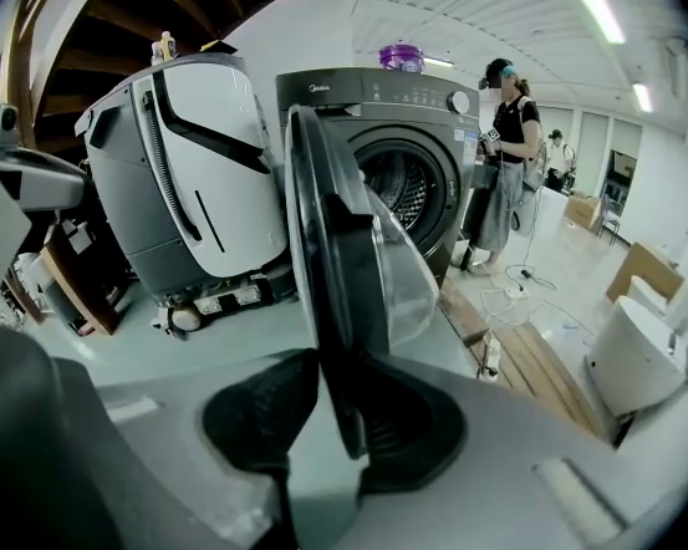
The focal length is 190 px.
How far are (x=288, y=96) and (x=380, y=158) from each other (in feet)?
0.95

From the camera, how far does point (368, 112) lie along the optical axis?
14.04 inches

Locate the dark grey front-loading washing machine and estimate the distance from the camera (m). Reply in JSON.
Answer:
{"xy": [418, 108], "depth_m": 0.358}

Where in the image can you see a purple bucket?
(401,57)

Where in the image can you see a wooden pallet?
[548, 375]

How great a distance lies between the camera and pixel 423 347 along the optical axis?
2.256 ft

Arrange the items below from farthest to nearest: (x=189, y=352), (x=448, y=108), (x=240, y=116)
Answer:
(x=189, y=352), (x=240, y=116), (x=448, y=108)

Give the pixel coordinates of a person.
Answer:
[504,151]

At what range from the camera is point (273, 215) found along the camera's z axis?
2.268 ft

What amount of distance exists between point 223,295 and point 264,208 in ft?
1.42

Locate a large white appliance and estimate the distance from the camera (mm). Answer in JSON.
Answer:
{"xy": [189, 177], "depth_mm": 434}

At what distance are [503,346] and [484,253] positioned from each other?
3.008 feet

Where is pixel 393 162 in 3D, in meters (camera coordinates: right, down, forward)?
(0.154, -0.339, 0.502)

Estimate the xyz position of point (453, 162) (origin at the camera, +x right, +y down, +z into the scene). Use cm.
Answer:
(33.6, -33.4, 46.5)

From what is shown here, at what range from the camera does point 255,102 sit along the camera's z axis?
486 mm

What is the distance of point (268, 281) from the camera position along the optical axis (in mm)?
784

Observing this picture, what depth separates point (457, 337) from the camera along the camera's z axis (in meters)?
0.70

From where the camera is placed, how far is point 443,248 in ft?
2.22

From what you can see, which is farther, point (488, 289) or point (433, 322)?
point (488, 289)

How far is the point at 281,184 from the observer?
0.72 metres

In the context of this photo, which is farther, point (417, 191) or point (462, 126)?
point (417, 191)

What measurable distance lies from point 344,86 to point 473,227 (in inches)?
52.51

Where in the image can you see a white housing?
[642, 352]
